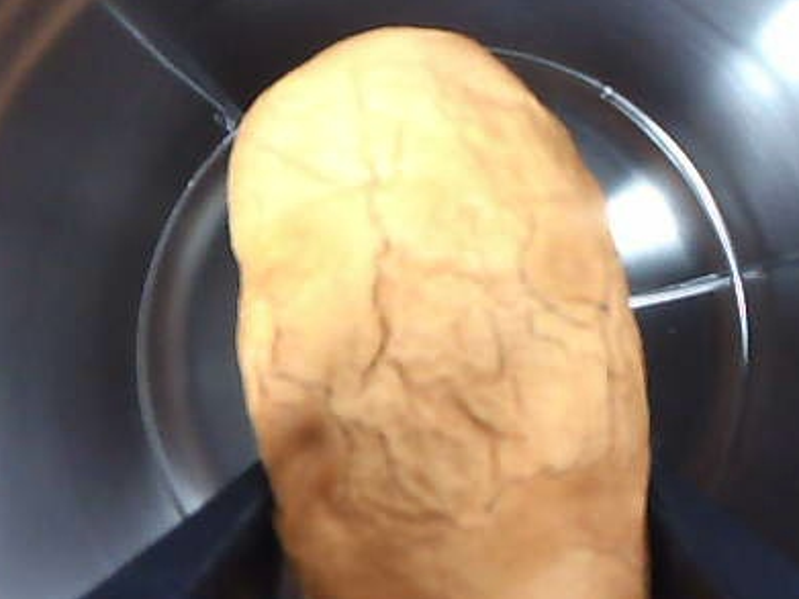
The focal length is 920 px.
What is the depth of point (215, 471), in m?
0.18
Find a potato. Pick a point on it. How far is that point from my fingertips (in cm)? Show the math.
Where the fingertips would meet: at (459, 486), depth ≈ 12.3 cm
Potato: at (442, 360), depth ≈ 9.6 cm
Forward = object depth − fingertip depth = 9.6 − 12.3 = -2.7 cm
Right of the fingertips ≈ -0.2 cm
Down from the fingertips ≈ -2.0 cm
Straight-line distance = √(forward² + right² + down²) = √((-2.7)² + (-0.2)² + (-2.0)²) = 3.4 cm
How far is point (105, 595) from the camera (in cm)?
8.6
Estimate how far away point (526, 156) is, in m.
0.10
